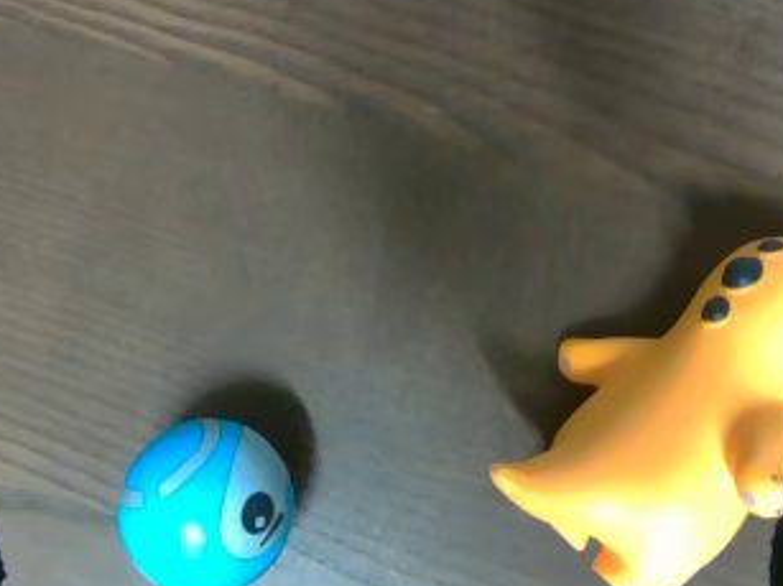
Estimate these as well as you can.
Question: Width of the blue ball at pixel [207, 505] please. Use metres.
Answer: I'd estimate 0.057 metres.

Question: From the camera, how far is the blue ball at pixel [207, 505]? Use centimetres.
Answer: Depth: 26.1 centimetres.

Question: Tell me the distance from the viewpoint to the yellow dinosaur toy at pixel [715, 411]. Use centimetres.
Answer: The camera is 25.8 centimetres from the yellow dinosaur toy at pixel [715, 411].

